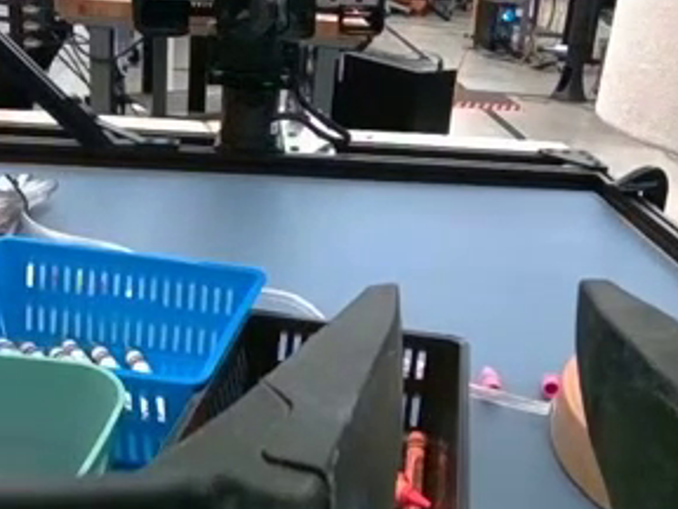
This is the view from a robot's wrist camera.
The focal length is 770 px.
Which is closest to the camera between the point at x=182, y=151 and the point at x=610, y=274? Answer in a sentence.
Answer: For the point at x=182, y=151 versus the point at x=610, y=274, closer to the camera is the point at x=610, y=274.
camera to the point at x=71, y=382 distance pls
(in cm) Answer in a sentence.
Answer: The z-distance from the camera to the point at x=71, y=382 is 33cm.
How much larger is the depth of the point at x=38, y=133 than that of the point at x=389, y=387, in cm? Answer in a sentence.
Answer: The depth of the point at x=38, y=133 exceeds that of the point at x=389, y=387 by 72cm.
